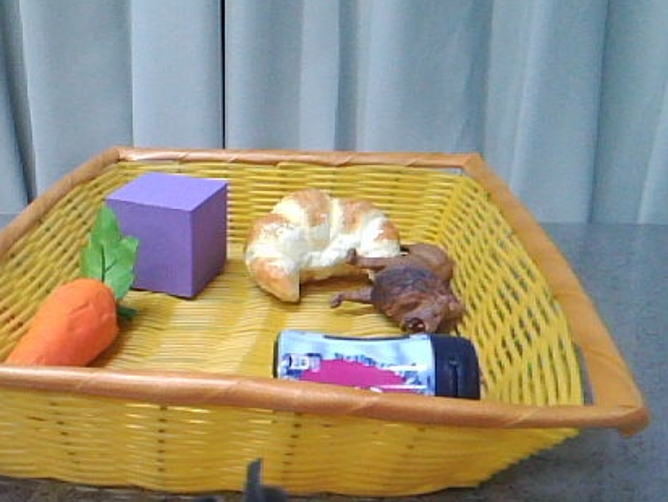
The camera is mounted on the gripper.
### From end to end, how long is the croissant?
About 9.4 centimetres

### Which of the small packet and the purple cube is at the greater distance from the camera?
The purple cube

### To grasp the croissant, what opening width is needed?
About 6.1 centimetres

### Which is further into the scene, the croissant or the toy carrot?
The croissant

